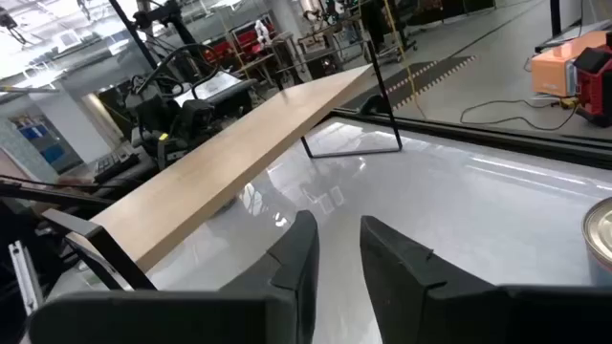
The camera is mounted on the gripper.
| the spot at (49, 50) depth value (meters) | 3.2 |
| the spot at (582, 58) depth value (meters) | 1.6 |
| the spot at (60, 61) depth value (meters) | 3.2 |
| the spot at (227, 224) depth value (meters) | 0.6 |
